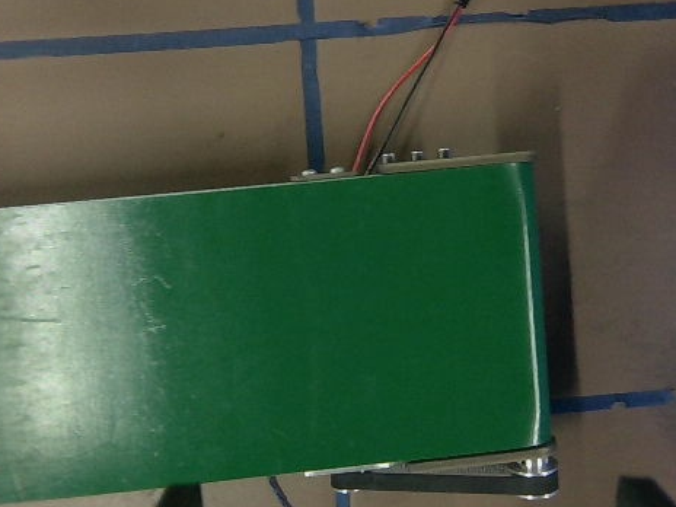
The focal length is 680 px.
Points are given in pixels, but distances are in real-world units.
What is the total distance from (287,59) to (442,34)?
0.092 metres

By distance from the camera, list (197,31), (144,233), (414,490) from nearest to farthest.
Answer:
1. (144,233)
2. (414,490)
3. (197,31)

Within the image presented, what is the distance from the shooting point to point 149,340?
0.346m

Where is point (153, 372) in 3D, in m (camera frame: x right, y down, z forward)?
(-0.094, 0.060, 0.348)

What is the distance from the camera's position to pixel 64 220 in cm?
33.8

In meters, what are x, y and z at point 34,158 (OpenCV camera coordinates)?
(-0.178, -0.056, 0.402)

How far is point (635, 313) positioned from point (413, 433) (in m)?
0.172

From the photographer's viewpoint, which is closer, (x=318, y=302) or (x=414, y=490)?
(x=318, y=302)

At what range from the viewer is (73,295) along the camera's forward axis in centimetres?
34.3

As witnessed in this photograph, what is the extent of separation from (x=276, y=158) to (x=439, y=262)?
4.85 inches

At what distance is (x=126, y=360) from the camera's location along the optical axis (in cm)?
34.7

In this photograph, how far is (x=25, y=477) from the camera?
1.148ft

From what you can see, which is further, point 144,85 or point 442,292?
point 144,85

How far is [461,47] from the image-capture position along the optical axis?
0.400m

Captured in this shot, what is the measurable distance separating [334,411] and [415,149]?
0.162 m

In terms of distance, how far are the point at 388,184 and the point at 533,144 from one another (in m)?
0.119

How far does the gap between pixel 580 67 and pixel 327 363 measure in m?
0.232

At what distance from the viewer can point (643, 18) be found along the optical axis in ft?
1.313

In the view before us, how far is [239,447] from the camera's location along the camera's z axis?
35.1 cm

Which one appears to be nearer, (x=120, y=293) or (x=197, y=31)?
(x=120, y=293)

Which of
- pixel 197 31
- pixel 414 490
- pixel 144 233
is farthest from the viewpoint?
pixel 197 31

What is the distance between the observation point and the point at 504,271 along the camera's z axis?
0.347m

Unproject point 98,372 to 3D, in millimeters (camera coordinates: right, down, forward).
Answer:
(-121, 60, 347)
